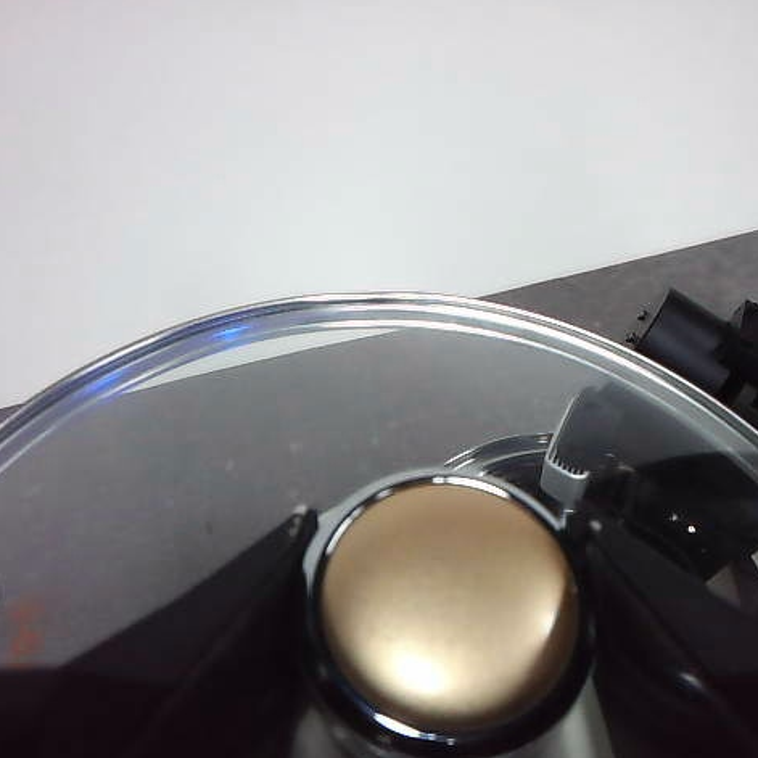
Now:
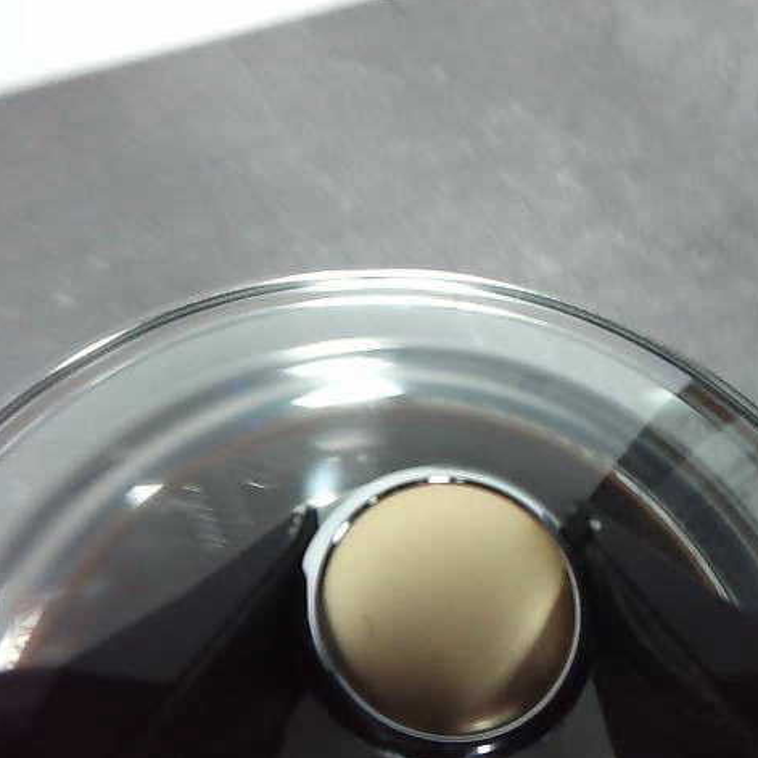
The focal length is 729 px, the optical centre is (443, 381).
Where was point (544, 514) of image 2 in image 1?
moved
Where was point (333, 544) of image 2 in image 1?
moved
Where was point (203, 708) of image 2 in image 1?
on the gripper
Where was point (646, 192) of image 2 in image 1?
hidden
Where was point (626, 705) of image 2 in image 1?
on the gripper
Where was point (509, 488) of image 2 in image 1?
moved
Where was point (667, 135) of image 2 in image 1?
hidden
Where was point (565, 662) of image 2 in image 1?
moved
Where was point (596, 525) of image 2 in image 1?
on the gripper
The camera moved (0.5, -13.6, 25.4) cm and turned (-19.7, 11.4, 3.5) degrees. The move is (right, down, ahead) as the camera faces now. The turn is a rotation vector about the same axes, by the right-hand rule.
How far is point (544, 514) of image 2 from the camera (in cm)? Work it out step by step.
In image 1: it moved, so can't triangulate
Estimated depth ≈ 11.1 cm
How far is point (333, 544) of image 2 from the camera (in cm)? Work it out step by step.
In image 1: it moved, so can't triangulate
Estimated depth ≈ 10.7 cm
